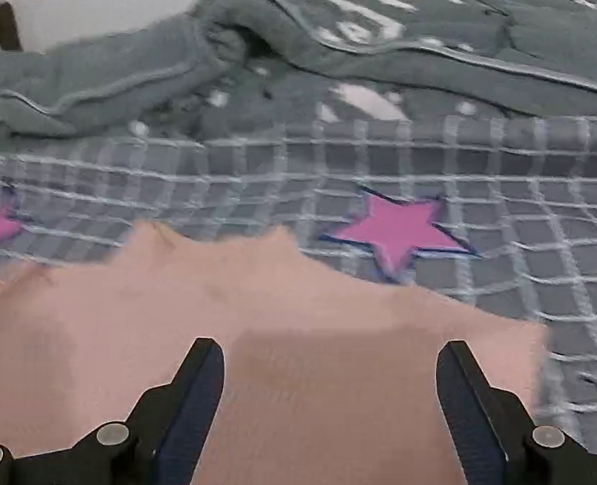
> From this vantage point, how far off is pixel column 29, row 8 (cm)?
Close to 92.5 cm.
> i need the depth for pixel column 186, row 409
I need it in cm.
9.0 cm, roughly.
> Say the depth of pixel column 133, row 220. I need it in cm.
I'd say 43.2 cm.
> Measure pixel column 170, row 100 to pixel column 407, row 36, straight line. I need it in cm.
They're about 28.4 cm apart.
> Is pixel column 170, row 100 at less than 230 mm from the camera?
Nope.
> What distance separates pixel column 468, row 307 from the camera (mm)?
I'd say 261 mm.
